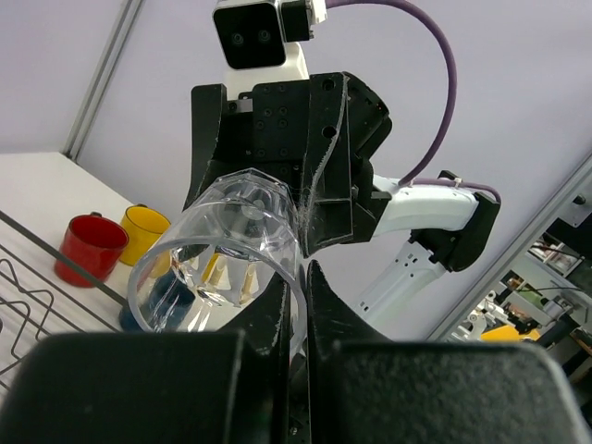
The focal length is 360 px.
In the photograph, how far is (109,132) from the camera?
0.909m

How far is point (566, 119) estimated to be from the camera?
717 mm

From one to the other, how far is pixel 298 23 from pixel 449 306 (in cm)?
77.5

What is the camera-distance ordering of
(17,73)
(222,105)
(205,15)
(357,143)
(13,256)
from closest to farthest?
(222,105) < (357,143) < (13,256) < (17,73) < (205,15)

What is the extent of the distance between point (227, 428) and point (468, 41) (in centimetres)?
85.3

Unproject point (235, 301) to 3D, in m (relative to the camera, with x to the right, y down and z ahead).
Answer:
(-0.029, 0.034, 0.159)

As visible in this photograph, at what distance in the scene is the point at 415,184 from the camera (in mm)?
447

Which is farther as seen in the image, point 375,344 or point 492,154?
point 492,154

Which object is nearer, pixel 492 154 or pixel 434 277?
pixel 434 277

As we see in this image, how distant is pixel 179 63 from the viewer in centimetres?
83.7

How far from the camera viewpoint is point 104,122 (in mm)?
905

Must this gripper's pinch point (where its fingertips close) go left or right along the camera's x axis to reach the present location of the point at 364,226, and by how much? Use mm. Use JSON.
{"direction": "right", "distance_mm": 63}

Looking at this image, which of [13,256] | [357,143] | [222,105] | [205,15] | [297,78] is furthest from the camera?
[205,15]

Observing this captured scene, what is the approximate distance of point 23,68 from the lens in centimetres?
69.0

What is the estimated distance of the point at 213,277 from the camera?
0.517 feet

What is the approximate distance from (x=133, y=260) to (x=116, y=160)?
383mm

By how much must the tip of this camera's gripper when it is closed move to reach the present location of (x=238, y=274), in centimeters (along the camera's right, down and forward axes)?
(-2.7, 0.4, 1.4)

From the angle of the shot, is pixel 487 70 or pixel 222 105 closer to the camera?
pixel 222 105

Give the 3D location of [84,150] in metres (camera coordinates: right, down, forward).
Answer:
(-0.563, -0.190, 0.932)

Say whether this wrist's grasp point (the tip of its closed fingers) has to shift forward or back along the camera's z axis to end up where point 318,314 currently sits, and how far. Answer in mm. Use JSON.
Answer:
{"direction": "back", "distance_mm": 59}

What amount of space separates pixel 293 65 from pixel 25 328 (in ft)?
1.546

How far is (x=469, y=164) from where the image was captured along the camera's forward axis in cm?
77.2

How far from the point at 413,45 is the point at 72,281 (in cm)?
76.1

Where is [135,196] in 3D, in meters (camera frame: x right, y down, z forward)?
(-0.431, -0.070, 0.938)

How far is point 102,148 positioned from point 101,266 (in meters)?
0.490

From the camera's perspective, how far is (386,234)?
2.775ft

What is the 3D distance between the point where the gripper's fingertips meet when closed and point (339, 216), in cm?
8.0
